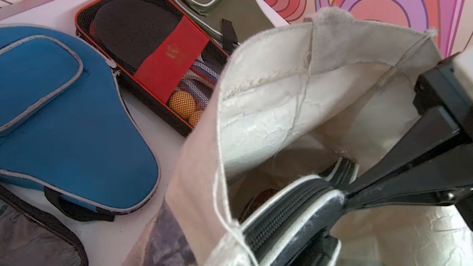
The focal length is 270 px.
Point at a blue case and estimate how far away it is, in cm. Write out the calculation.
Location: (15, 102)
Opposite edges: (10, 182), (82, 41)
Span in the image = √((82 − 10)² + (182 − 41)²) = 158 px
Real span ≈ 19.9 cm
Distance = focal length × real span / span in the image = 270 × 19.9 / 158 = 34.0 cm
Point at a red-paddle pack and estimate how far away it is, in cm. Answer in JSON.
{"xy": [169, 61], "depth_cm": 43.0}
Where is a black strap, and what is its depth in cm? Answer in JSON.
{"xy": [71, 208], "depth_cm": 31.5}
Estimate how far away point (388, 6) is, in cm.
58.3
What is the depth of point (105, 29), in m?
0.41
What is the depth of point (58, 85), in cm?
34.0
